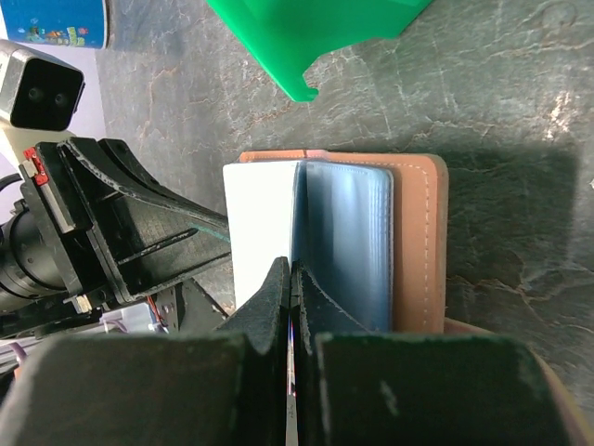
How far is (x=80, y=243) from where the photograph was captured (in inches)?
8.28

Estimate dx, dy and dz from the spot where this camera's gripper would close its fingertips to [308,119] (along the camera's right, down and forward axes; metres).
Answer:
(0.008, -0.066, 0.017)

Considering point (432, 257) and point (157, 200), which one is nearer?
point (432, 257)

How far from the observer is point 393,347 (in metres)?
0.033

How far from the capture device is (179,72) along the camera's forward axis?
0.284 metres

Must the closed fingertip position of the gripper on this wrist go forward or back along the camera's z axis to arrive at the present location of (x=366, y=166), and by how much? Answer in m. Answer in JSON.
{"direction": "back", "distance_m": 0.033}

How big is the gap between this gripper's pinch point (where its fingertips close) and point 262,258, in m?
0.040

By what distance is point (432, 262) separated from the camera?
0.103 m

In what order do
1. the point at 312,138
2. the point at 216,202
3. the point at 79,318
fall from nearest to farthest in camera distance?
the point at 312,138 < the point at 216,202 < the point at 79,318

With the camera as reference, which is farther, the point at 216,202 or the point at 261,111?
the point at 216,202

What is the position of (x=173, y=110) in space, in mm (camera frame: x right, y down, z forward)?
(-105, -98, 310)

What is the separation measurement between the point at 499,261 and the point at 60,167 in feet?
0.718

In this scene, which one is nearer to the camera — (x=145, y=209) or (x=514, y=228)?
(x=514, y=228)

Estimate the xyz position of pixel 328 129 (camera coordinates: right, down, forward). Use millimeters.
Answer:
(14, -41, 157)

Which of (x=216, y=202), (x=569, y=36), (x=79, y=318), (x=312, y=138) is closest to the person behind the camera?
(x=569, y=36)

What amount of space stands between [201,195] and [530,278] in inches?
9.31

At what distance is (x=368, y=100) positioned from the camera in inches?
5.38

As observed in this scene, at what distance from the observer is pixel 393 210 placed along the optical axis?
0.355 ft

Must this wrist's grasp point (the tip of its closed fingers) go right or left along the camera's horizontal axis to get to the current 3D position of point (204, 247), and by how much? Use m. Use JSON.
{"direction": "left", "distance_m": 0.051}

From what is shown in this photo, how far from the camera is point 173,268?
0.217m

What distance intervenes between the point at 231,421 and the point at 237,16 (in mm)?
76

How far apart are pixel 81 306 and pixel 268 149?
0.134 metres

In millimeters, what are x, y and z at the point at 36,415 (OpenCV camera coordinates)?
(-21, 16, 30)

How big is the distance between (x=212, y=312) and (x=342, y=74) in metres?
0.234

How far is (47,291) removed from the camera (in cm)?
23.5

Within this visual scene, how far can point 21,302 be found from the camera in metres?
0.242

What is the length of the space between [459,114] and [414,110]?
0.016m
